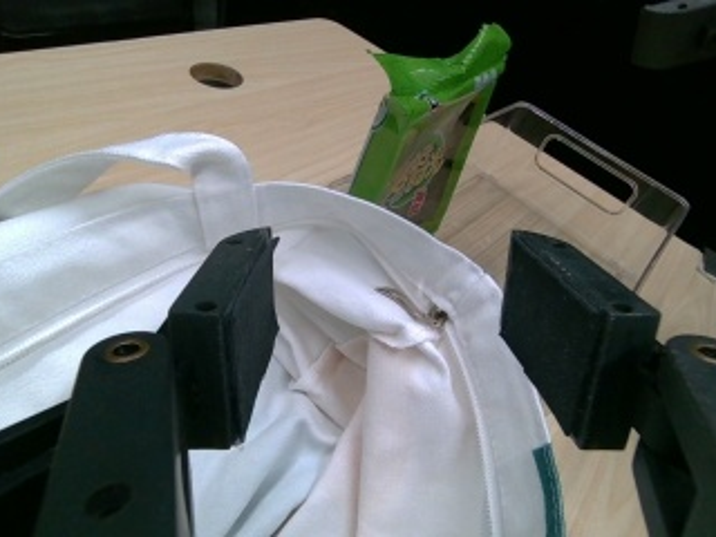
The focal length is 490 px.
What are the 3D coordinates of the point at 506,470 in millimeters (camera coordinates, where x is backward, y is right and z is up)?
(-172, 53, -72)

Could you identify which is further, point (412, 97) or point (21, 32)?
point (21, 32)

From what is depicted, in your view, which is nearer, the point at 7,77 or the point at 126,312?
the point at 126,312

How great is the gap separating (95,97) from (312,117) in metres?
0.180

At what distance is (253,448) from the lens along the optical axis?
0.202 meters

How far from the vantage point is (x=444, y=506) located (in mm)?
193

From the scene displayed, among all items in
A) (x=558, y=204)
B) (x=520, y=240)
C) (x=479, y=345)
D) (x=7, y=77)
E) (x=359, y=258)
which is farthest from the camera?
(x=558, y=204)

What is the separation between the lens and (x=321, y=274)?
220 millimetres

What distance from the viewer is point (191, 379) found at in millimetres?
78

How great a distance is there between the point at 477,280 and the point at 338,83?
14.96 inches

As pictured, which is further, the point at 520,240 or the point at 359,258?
the point at 359,258

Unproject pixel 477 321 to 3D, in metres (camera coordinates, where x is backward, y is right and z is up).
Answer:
(-0.200, 0.049, -0.022)

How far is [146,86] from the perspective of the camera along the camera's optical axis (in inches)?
16.08

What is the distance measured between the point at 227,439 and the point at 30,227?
0.142 meters

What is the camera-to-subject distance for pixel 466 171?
1.519ft

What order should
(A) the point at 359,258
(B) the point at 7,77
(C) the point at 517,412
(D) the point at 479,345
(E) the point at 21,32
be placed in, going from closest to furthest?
(C) the point at 517,412, (D) the point at 479,345, (A) the point at 359,258, (B) the point at 7,77, (E) the point at 21,32

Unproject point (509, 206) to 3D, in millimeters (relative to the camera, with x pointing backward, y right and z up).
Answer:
(-441, 138, 56)

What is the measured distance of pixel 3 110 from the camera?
337 millimetres

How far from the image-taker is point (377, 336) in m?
0.210

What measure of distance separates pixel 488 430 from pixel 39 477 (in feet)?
0.508

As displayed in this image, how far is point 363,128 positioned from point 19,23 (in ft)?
2.381

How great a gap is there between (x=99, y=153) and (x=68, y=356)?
0.244ft

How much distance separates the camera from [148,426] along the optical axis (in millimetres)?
59
